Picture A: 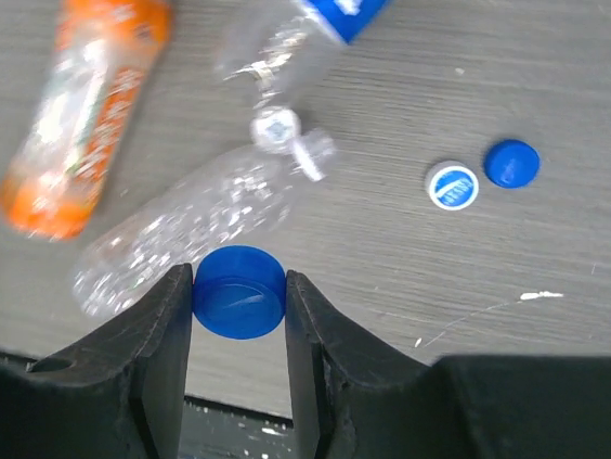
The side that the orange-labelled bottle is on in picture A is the left.
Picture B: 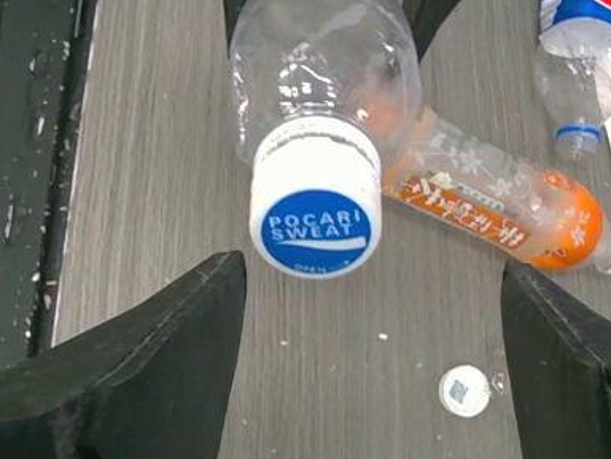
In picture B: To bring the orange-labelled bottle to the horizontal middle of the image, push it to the left.
